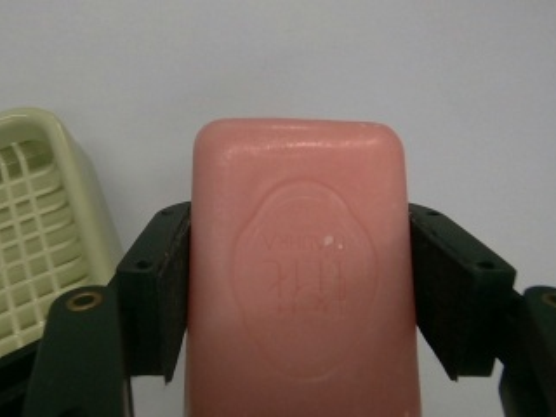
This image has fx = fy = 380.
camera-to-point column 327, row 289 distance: 8.1 cm.
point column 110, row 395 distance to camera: 4.7 cm.
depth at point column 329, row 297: 8.1 cm.
